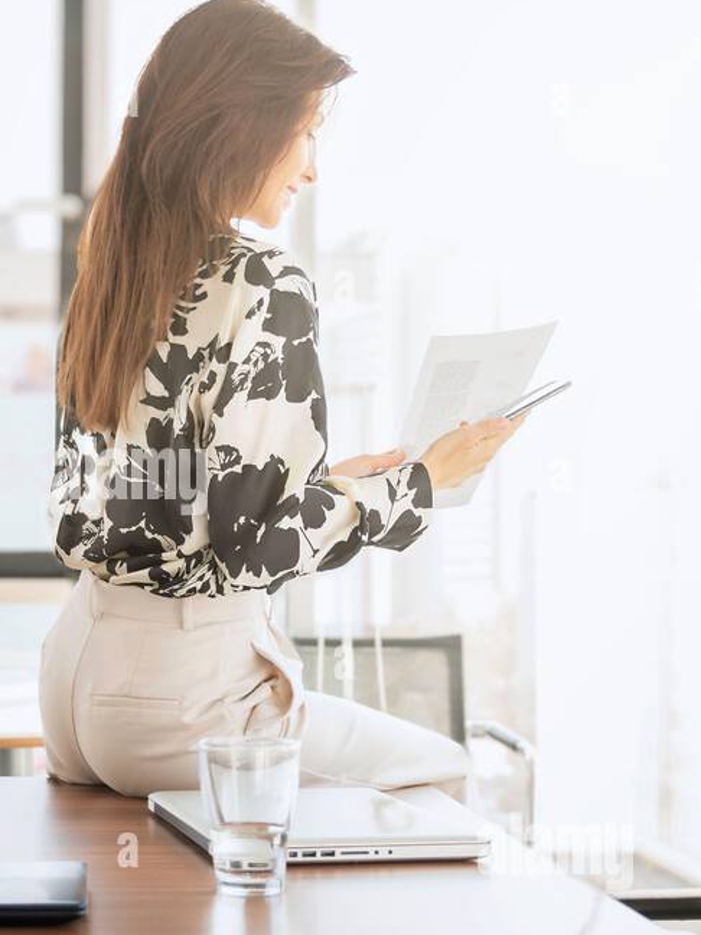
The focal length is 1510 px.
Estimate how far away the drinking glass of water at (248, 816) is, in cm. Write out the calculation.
Opposite edges: (248, 738), (248, 896)
Actual size ≈ 13.8 cm
Apparent size = 896 - 738 = 158 px
Depth = focal length × actual size / apparent size = 1510 × 13.8 / 158 = 131.9 cm
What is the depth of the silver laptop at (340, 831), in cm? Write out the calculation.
Opposite edges: (167, 825), (486, 827)
Actual size ≈ 30.7 cm
Apparent size = √((486 - 167)² + (827 - 825)²) = 319 px
Depth = focal length × actual size / apparent size = 1510 × 30.7 / 319 = 145.3 cm
